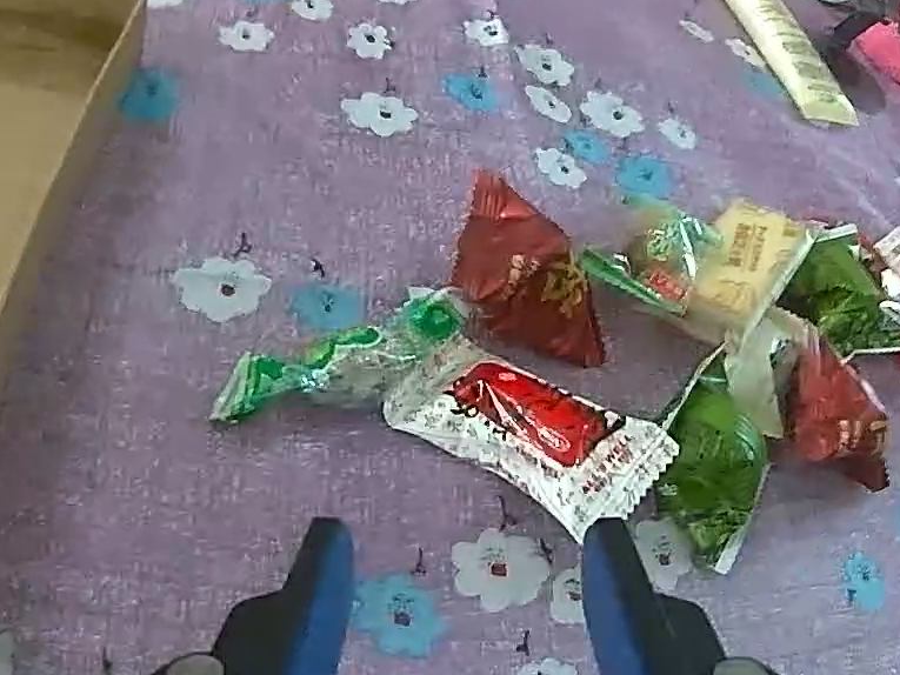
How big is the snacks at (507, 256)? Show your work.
Real size ≈ 6.2 cm
Opposite edges: (469, 196), (578, 367)
Size in the image = √((578 − 469)² + (367 − 196)²) = 203 px
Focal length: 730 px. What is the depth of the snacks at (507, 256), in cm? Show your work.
Depth = focal length × real size / size in the image = 730 × 6.2 / 203 = 22.3 cm
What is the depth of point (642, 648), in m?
0.084
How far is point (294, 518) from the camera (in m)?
0.176
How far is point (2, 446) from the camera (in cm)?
15.8
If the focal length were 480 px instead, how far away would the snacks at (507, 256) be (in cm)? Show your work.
Depth = focal length × real size / size in the image = 480 × 6.2 / 203 = 14.7 cm
